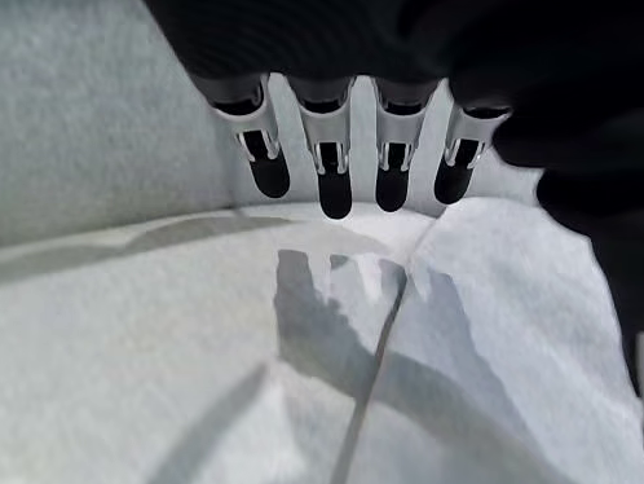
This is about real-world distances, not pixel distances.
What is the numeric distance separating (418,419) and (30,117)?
156mm

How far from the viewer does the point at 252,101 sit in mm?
110

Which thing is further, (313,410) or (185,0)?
(313,410)

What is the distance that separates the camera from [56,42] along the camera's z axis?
13.5 cm

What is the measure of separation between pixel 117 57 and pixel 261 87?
0.066 metres

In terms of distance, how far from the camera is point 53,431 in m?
0.109

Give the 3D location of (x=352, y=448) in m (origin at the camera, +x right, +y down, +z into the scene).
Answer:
(0.009, 0.060, 0.113)

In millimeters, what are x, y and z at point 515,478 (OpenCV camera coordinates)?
(53, 65, 103)

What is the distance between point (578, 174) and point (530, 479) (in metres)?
0.090

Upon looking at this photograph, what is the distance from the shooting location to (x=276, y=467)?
0.347 ft

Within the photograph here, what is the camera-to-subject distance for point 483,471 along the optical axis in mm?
104

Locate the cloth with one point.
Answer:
[495,355]

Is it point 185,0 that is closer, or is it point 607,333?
point 185,0

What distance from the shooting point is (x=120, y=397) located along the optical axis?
11.6cm

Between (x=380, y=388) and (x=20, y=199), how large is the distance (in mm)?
140

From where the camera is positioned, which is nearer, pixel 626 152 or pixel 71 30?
pixel 626 152

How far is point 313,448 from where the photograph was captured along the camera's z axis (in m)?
0.112

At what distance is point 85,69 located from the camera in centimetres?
14.2
